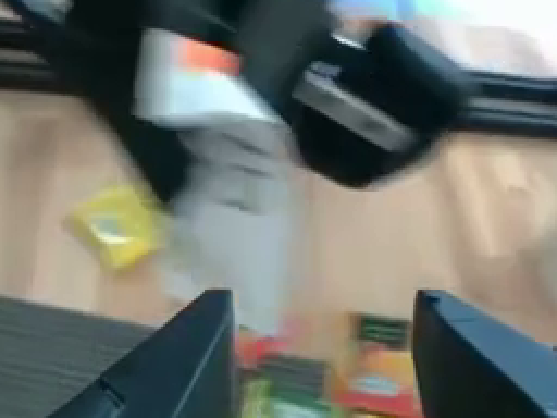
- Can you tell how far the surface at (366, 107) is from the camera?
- around 236 millimeters
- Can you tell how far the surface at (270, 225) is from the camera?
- around 139 millimeters
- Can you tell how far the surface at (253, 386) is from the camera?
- around 471 millimeters
